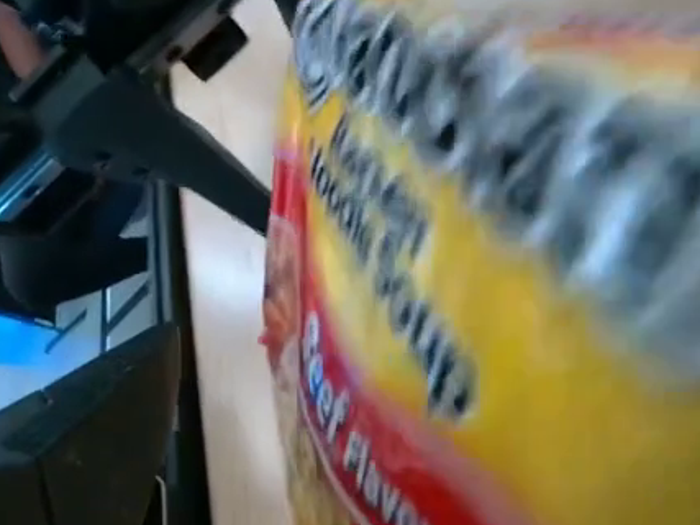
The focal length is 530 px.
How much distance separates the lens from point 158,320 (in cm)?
25.3

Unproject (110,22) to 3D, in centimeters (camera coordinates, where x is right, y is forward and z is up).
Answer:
(-6.1, 13.0, 6.1)

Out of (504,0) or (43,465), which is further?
(504,0)

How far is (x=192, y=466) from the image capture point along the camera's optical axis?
0.656 feet

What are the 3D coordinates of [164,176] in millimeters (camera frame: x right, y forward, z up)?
(-48, 133, 22)

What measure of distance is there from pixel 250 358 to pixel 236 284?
37mm

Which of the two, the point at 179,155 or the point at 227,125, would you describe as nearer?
the point at 179,155

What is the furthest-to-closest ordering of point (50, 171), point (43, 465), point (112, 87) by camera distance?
point (50, 171), point (112, 87), point (43, 465)

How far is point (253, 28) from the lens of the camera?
0.293m

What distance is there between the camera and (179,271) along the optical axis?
0.263 m

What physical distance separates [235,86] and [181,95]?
0.070 m

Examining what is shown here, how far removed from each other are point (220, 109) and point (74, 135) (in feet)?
0.579

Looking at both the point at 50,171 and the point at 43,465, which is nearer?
the point at 43,465

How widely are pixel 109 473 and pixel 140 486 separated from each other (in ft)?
0.040

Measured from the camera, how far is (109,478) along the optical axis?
69mm

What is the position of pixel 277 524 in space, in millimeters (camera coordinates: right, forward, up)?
(-22, 164, -81)

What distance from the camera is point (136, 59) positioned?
0.455 ft

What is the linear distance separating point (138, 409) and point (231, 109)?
9.00 inches

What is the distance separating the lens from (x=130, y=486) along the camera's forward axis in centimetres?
7.6

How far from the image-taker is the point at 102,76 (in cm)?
11.9

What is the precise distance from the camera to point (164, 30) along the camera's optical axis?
5.54 inches

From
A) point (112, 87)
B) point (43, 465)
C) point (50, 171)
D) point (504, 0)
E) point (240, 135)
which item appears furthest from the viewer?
point (240, 135)

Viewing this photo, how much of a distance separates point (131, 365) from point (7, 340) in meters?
3.031
